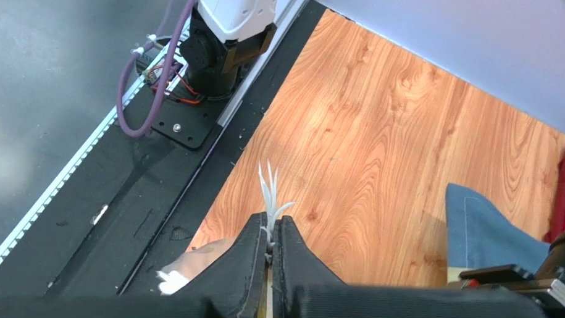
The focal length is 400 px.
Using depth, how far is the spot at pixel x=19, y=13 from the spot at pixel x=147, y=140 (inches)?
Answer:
Best guess: 10.1 in.
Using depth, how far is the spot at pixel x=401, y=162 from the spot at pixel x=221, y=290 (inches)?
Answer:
Best guess: 20.5 in.
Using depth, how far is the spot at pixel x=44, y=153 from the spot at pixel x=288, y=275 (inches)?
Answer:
Best guess: 17.9 in.
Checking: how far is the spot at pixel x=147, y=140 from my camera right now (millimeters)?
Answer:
Maybe 485 mm.
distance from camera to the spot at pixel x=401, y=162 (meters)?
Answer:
Its depth is about 0.569 m.
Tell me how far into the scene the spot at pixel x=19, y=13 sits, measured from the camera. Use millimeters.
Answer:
The depth is 525 mm.
